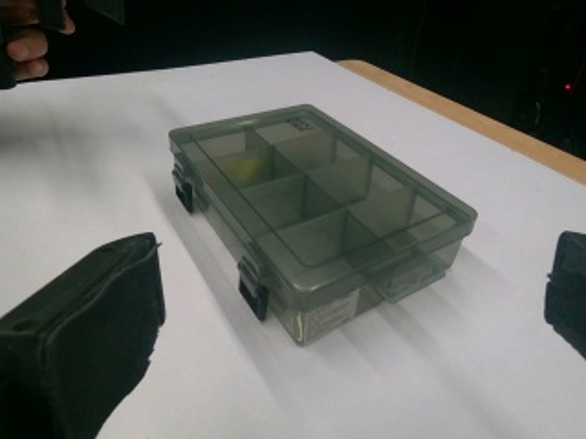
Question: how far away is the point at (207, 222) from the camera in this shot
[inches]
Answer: 11.8 in.

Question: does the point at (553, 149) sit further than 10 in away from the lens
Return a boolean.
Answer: True

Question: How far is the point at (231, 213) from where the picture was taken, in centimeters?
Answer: 23.5 cm.

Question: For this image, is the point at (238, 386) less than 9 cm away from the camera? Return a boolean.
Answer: False

